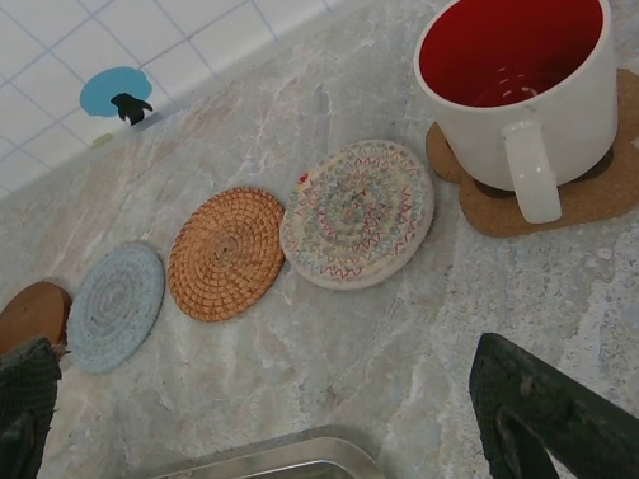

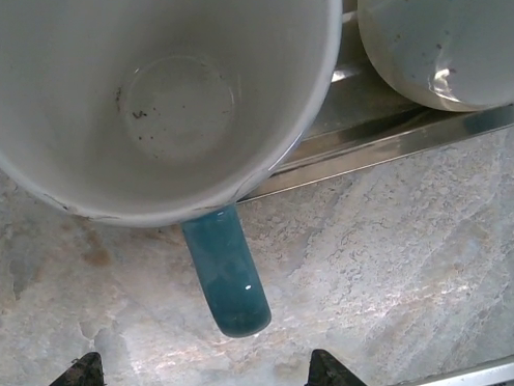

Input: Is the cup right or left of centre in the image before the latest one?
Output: Right.
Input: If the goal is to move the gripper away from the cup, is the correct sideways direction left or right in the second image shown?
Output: Right.
